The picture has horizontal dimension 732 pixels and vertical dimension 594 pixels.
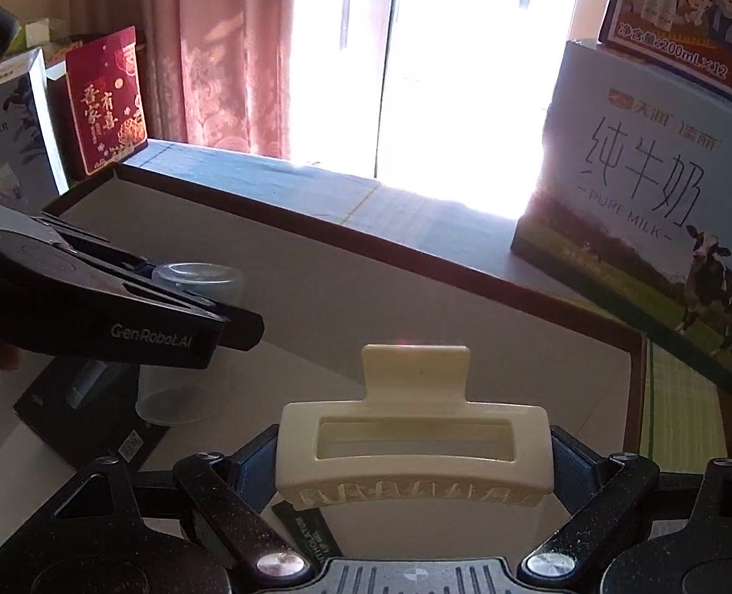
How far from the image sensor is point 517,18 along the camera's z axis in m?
1.438

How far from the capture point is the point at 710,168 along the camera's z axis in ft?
0.779

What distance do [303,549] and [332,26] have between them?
162.2 cm

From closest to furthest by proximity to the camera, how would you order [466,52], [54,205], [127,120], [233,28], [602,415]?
1. [602,415]
2. [54,205]
3. [127,120]
4. [233,28]
5. [466,52]

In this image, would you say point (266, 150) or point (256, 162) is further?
point (266, 150)

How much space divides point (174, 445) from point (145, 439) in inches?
0.83

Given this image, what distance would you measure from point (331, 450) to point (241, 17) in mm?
1510

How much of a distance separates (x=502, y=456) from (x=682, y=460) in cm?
23.9

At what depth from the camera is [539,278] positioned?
1.269ft

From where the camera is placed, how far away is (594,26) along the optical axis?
1.079m

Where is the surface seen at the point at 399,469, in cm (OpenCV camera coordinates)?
(0.8, 4.4, 10.9)

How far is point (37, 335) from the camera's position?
0.312 ft

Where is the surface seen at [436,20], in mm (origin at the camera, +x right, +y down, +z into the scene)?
(247, -1085, 1530)

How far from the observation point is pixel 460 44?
1.468m

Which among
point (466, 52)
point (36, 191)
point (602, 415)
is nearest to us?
point (602, 415)

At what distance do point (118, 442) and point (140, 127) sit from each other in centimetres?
45.9

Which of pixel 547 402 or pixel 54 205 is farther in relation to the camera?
pixel 54 205

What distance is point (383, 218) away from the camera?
442 mm

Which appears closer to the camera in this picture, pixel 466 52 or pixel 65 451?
pixel 65 451

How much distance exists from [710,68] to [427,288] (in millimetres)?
268

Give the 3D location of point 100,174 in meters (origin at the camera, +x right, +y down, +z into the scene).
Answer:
(-0.188, -0.087, 0.273)

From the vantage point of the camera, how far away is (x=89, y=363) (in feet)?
0.790

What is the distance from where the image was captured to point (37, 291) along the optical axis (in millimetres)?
93
